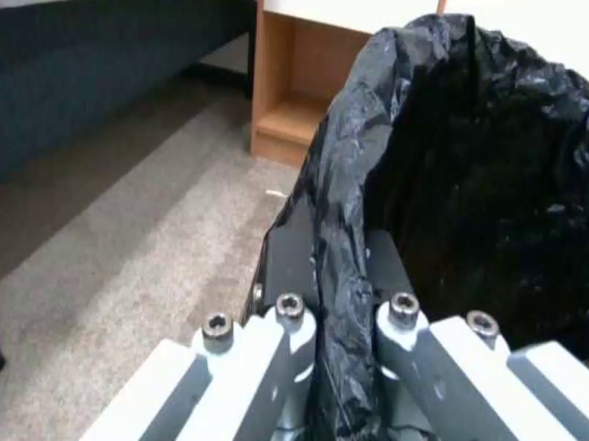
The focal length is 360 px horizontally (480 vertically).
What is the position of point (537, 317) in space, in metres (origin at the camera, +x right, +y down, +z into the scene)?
(0.144, 0.043, 0.212)

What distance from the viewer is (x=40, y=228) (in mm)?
640

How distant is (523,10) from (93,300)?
3.875 ft

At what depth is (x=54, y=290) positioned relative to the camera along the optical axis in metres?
0.550

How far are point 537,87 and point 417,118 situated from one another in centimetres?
6.3

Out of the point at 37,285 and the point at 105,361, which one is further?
the point at 37,285

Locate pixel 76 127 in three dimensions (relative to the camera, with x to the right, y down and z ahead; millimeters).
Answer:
(-301, -97, 490)

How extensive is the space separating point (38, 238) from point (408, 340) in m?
0.718

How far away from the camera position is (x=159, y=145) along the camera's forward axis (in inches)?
36.10

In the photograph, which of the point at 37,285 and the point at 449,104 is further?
the point at 37,285

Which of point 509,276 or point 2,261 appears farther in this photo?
point 2,261

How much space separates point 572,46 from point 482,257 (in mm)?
1099

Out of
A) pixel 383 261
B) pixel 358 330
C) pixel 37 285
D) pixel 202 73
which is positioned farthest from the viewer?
pixel 202 73

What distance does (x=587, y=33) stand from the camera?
98.0cm

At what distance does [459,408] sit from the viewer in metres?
0.072

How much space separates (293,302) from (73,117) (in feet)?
1.649

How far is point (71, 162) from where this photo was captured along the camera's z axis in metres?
0.806

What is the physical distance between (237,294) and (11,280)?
13.87 inches

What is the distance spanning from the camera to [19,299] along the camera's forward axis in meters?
0.530

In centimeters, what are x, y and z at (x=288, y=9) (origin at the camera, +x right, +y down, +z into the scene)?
(-1.4, -34.7, 78.4)

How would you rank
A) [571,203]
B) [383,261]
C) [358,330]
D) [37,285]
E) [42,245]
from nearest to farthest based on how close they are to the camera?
[358,330] < [383,261] < [571,203] < [37,285] < [42,245]

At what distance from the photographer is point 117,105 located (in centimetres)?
56.4

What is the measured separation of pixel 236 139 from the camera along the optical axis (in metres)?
0.996
